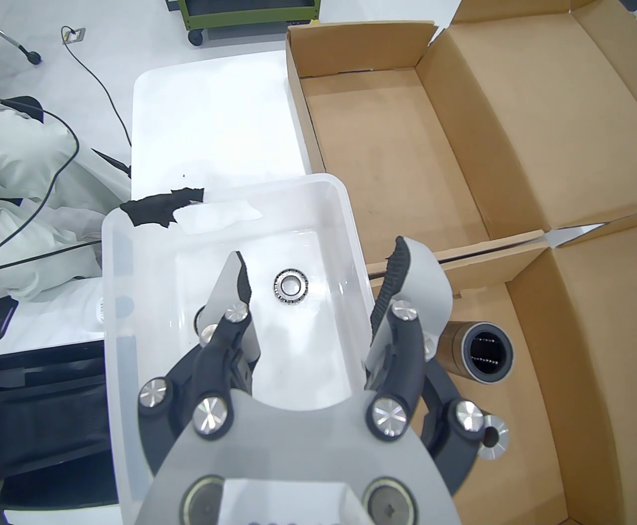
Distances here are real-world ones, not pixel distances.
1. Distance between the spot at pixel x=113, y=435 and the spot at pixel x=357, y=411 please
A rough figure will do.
7 inches
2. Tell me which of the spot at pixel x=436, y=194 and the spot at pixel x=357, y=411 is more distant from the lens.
the spot at pixel x=436, y=194
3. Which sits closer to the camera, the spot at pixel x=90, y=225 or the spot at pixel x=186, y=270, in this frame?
the spot at pixel x=186, y=270
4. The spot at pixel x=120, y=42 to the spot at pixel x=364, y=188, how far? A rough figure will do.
66 inches
